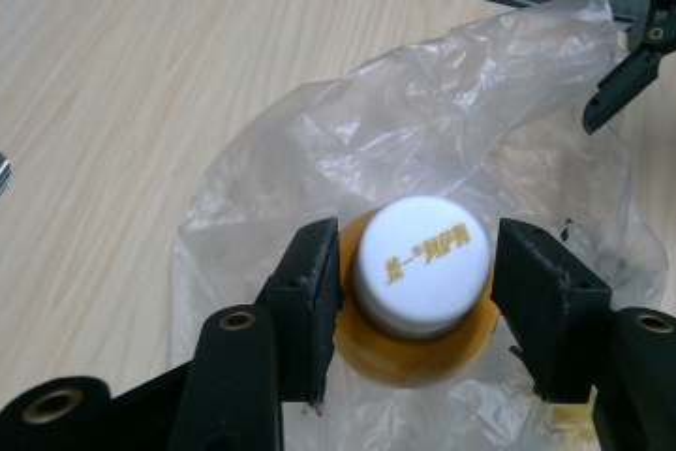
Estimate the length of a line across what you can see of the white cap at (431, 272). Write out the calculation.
True span ≈ 2.5 cm
Edges: (361, 237), (479, 296)
Span in pixels = √((479 − 361)² + (296 − 237)²) = 132 px
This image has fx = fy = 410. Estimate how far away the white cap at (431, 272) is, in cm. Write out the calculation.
Depth = focal length × true span / span in pixels = 410 × 2.5 / 132 = 7.8 cm
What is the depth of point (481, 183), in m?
0.257
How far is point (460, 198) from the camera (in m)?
0.252
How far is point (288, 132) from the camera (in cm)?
22.8
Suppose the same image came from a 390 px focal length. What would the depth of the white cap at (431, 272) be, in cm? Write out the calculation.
Depth = focal length × true span / span in pixels = 390 × 2.5 / 132 = 7.4 cm
